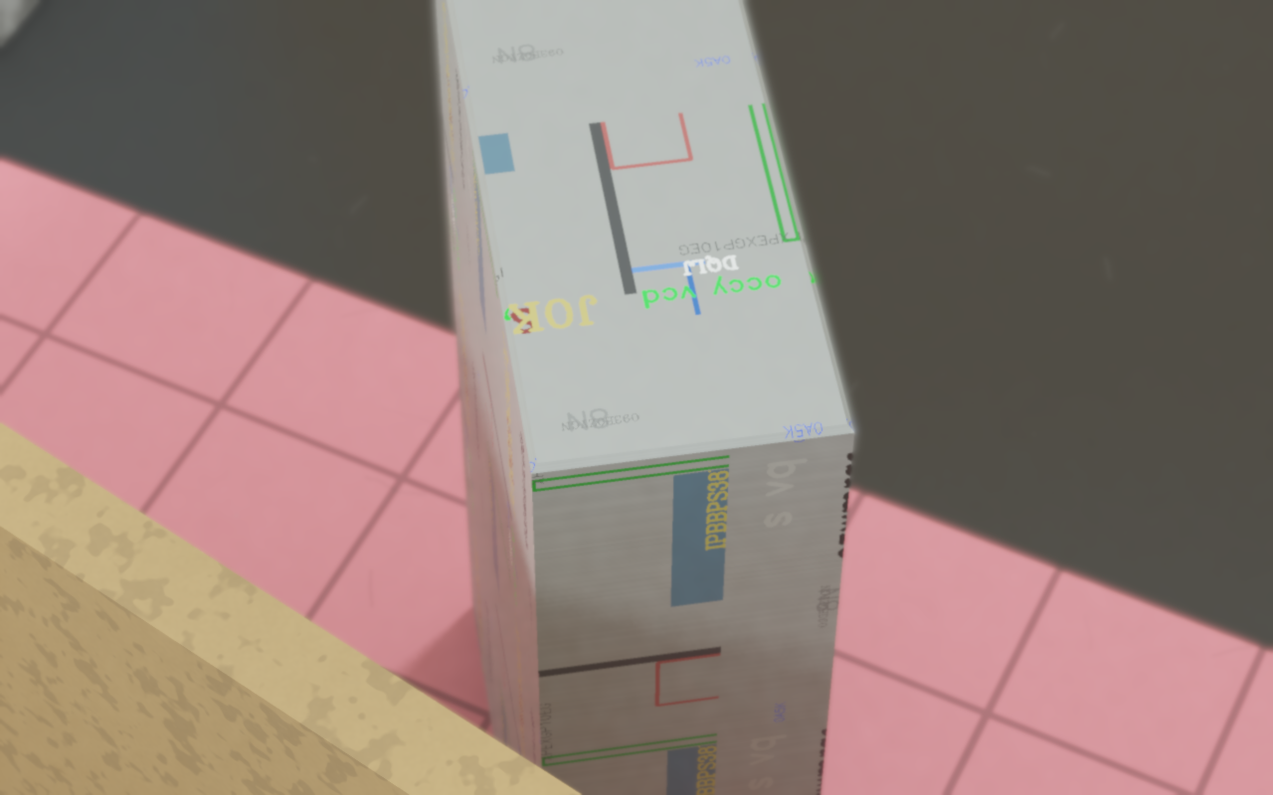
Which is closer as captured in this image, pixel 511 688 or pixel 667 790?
pixel 667 790

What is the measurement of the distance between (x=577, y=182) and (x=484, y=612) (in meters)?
0.136

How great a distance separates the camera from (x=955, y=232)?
1.681 m

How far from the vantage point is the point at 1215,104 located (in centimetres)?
173.8

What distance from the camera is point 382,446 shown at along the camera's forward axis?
22.78 inches

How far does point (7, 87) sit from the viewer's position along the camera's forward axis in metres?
1.742

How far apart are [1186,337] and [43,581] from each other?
4.342ft

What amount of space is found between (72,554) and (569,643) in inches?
2.75

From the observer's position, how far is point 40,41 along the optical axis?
1.763 m

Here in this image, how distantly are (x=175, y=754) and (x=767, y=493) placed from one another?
0.246ft

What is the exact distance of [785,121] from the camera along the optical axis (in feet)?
5.672

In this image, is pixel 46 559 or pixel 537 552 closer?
pixel 46 559

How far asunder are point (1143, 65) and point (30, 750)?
1.418 meters

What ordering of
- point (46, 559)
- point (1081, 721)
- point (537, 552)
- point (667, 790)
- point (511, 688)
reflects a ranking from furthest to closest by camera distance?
point (1081, 721), point (511, 688), point (667, 790), point (537, 552), point (46, 559)

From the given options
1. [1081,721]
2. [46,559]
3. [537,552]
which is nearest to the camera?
[46,559]

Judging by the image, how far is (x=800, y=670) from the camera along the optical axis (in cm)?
41.1

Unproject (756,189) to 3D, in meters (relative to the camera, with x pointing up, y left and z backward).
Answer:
(0.025, -0.015, -0.396)

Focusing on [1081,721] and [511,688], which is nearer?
[511,688]

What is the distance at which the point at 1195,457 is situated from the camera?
1.590m

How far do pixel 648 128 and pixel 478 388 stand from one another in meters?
0.066

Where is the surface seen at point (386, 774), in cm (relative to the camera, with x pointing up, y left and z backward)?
(-3.9, 2.6, -33.8)

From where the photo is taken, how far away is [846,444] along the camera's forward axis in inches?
14.77

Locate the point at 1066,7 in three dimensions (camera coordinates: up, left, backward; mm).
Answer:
(215, -237, -1783)
